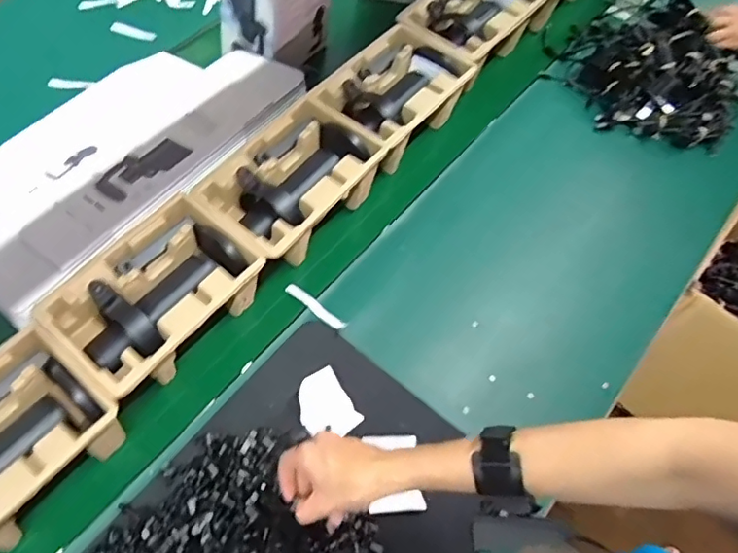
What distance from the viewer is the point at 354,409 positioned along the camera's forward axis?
640 millimetres

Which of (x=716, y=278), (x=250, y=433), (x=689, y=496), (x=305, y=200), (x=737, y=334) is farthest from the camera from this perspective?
(x=716, y=278)

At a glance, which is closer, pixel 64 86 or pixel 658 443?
pixel 658 443

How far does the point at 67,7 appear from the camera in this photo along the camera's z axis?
939 mm

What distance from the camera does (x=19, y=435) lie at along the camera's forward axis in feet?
1.666

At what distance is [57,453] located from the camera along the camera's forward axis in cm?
47.9

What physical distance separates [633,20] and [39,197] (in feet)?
3.437

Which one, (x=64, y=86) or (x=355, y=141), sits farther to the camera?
(x=64, y=86)

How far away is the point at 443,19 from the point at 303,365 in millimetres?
607

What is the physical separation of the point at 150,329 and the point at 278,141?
0.316m

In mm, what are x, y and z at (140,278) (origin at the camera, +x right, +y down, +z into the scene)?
(-262, 2, 590)

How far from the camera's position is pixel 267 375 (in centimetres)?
66.6

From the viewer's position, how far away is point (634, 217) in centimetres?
92.6

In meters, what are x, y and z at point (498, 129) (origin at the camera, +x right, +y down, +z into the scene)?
(0.199, -0.238, 0.935)

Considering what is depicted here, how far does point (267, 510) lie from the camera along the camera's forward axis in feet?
1.824

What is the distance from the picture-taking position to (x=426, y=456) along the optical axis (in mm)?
470

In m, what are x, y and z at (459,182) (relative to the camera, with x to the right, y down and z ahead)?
(0.132, -0.147, 0.890)

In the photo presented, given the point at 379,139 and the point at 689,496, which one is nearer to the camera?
the point at 689,496

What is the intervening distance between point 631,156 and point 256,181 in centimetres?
60.2

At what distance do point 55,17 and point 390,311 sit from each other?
2.672 feet

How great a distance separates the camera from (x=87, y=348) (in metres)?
0.560

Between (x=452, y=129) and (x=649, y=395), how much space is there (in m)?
0.485

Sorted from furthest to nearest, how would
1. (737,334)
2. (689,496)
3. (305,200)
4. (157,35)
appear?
(157,35) > (737,334) > (305,200) > (689,496)
